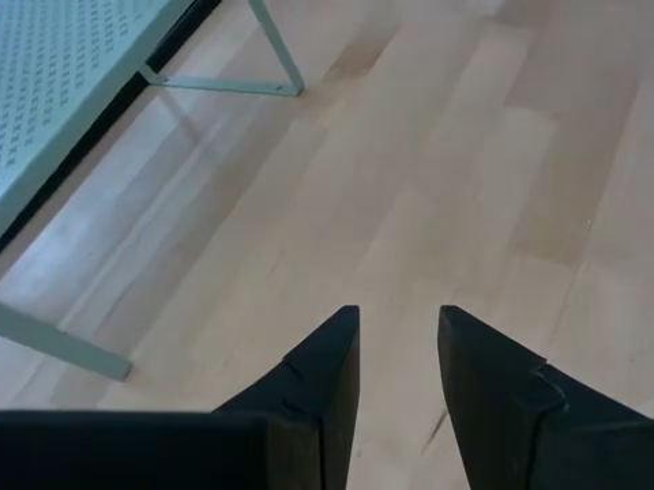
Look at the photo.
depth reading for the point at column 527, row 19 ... 40.7 centimeters
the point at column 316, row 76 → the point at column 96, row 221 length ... 26.9 centimeters
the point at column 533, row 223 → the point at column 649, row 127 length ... 11.8 centimeters
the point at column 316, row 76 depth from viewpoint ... 46.4 centimeters
